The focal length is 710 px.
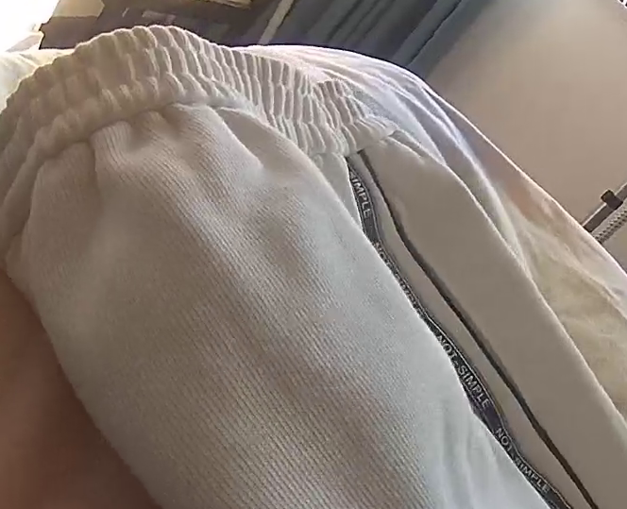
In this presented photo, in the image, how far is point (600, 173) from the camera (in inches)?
63.42

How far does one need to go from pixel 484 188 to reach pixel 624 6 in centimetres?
133.2

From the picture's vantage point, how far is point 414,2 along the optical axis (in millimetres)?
1678

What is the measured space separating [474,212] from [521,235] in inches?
5.86

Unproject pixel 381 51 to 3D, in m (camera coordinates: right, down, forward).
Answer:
(0.151, -0.520, 1.756)

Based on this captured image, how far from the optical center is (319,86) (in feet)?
1.104

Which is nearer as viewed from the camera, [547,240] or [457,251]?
[457,251]

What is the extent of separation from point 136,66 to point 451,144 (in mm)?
322

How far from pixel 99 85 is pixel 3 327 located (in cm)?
7.7

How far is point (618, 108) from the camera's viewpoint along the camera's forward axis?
1569 millimetres

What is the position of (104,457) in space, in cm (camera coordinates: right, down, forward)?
(-6.0, 5.3, 18.8)

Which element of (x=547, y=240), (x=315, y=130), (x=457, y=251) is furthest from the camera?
(x=547, y=240)

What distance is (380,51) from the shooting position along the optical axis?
1.756 m

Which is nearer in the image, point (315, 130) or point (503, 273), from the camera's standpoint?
point (315, 130)

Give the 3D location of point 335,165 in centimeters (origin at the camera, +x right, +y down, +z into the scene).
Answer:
(0.9, -3.8, 30.6)

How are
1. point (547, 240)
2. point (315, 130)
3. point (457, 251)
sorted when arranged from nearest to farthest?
point (315, 130), point (457, 251), point (547, 240)

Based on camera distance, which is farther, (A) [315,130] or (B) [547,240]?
(B) [547,240]

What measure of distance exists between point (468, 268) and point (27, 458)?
22.9 cm

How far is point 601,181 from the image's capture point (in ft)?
5.287

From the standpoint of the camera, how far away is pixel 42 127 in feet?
0.672

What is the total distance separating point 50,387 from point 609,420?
258 mm

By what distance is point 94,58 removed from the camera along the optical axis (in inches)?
8.40

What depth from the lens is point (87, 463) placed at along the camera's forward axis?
0.606 ft
